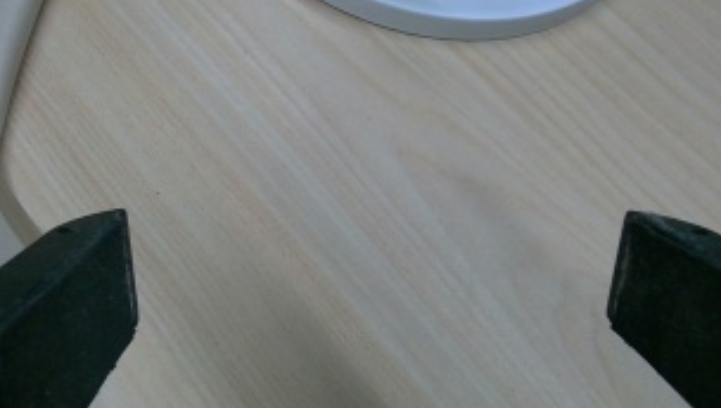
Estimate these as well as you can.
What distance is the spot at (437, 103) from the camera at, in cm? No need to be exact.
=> 20 cm
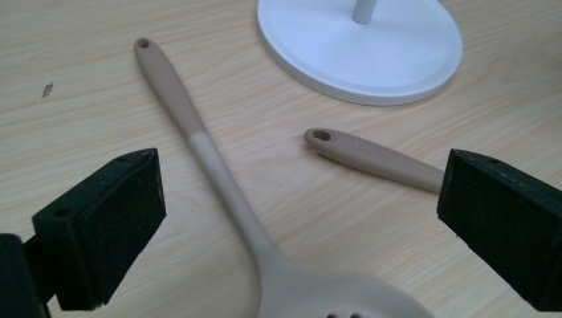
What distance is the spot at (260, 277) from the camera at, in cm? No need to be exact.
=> 17 cm
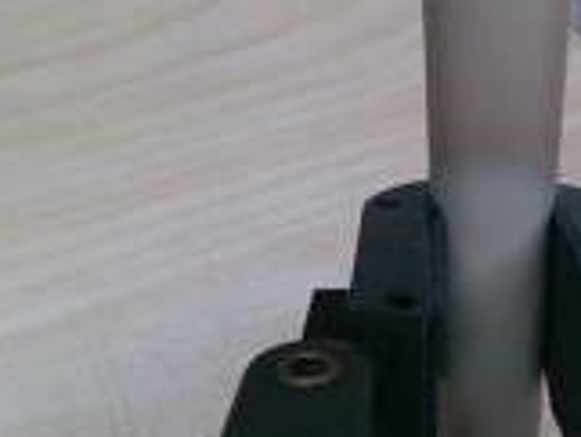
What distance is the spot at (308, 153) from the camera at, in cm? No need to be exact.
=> 21 cm
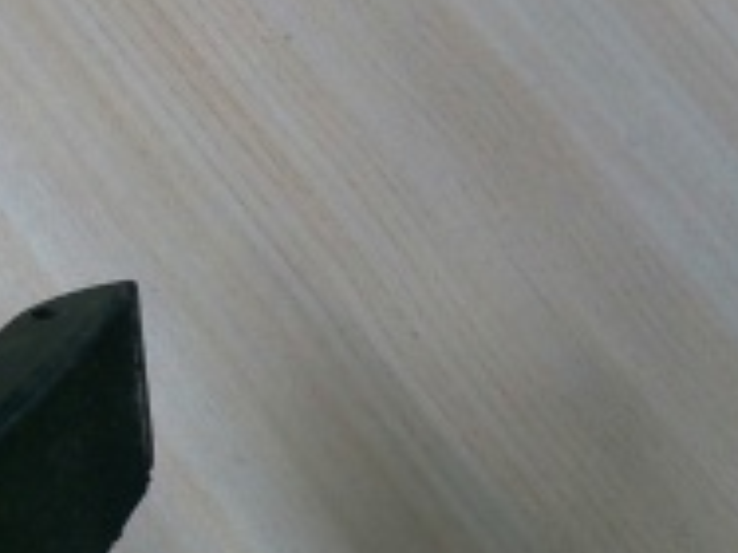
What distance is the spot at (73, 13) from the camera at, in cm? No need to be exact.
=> 15 cm
